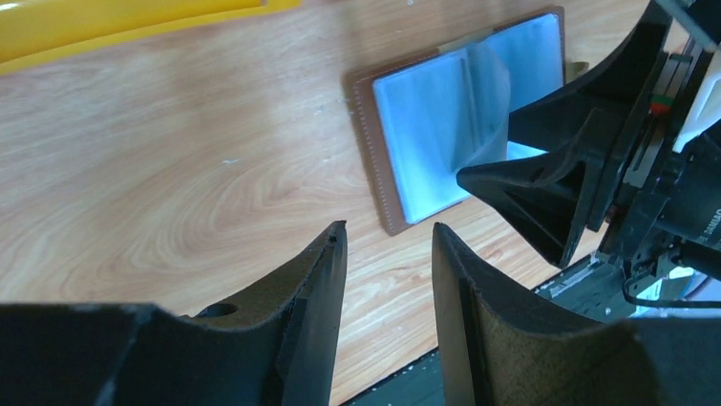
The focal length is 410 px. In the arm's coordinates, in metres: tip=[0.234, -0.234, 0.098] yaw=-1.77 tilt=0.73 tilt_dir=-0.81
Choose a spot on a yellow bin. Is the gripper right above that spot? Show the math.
Yellow bin: at (74, 0)
Where the gripper would land: (312, 165)
Offset right in the picture ≈ -0.087 m
Offset up in the picture ≈ 0.075 m
Picture right, in the arm's axes = (cos(yaw), sin(yaw)) = (cos(-1.77), sin(-1.77)) = (-0.198, -0.980)
Picture up, in the arm's axes = (-sin(yaw), cos(yaw)) = (0.980, -0.198)
Move = offset right * picture right + offset up * picture up = -0.087 * (-0.198, -0.980) + 0.075 * (0.980, -0.198) = (0.091, 0.070) m
New position = tip + move = (0.234, -0.234) + (0.091, 0.070) = (0.325, -0.164) m
Distance to move = sqrt(0.091^2 + 0.070^2) = 0.115 m
Lined up (within 0.02 m)? 0.115 >= 0.02, so no
